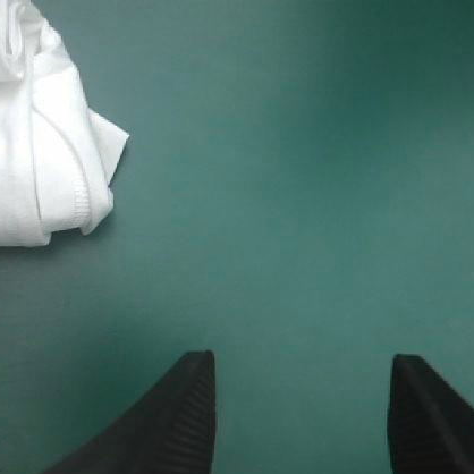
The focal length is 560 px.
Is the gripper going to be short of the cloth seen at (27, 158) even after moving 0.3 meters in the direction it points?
no

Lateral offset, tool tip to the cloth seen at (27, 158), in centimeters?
left: 12 centimeters

